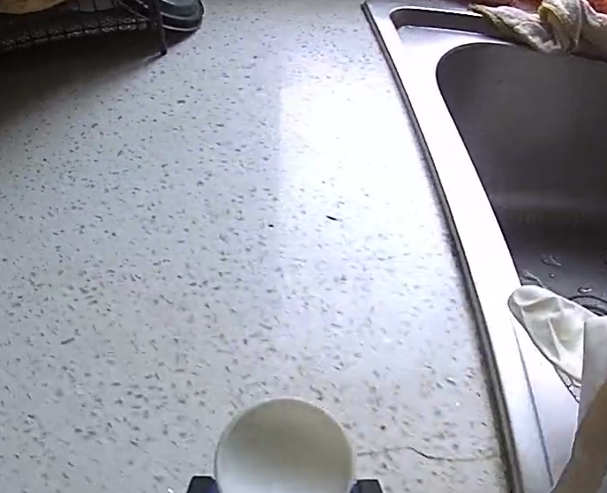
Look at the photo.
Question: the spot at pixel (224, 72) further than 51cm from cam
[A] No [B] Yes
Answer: A

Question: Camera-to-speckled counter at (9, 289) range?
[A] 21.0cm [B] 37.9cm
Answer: A

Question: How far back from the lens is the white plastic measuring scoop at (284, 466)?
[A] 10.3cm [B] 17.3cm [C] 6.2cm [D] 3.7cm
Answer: A

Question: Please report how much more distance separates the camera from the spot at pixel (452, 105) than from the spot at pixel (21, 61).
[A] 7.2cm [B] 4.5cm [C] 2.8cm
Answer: A

